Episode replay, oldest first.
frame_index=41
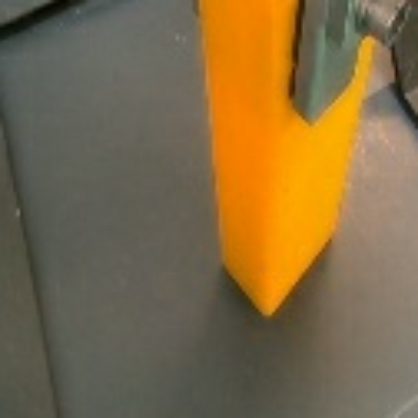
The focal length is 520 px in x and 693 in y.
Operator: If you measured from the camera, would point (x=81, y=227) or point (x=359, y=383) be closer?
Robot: Point (x=359, y=383)
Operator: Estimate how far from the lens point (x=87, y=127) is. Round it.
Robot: About 12in
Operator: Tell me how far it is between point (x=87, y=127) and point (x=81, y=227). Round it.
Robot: About 2in
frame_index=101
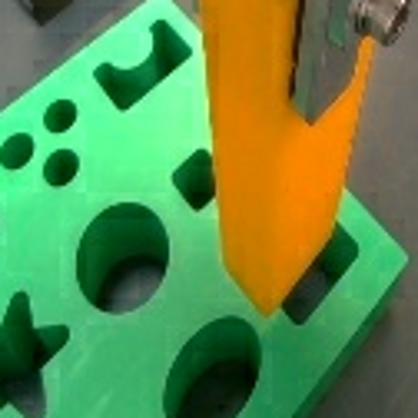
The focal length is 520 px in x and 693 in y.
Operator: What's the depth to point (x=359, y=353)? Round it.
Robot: About 13in
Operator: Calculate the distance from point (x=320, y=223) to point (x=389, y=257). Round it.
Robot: About 3in
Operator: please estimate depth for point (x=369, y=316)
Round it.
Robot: About 11in
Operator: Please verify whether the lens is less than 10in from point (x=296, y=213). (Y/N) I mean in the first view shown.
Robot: Y
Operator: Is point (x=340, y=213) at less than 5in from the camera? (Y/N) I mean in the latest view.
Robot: N
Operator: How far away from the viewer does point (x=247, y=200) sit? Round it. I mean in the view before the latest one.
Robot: About 7in
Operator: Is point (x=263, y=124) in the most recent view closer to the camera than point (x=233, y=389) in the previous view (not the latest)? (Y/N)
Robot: Y
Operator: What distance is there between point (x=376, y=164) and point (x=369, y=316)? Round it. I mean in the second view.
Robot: About 5in
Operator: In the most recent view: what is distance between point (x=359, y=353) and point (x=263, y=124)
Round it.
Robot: About 8in
